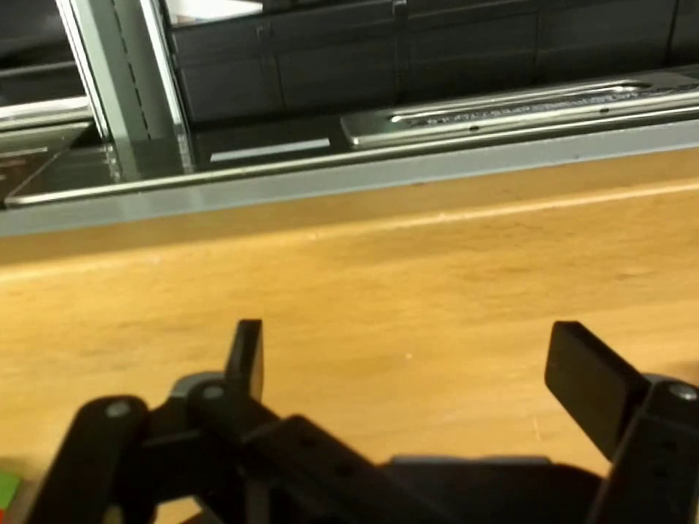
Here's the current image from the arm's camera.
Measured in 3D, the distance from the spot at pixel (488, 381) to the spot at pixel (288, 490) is 0.192 metres.
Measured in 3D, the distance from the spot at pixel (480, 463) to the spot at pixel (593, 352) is 0.059 metres.
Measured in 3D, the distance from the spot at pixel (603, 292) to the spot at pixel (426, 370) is 0.084 metres.
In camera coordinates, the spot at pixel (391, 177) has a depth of 0.254 metres.
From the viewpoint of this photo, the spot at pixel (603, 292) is 0.243 metres away.
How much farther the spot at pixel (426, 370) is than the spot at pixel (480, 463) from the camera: 0.155 metres.
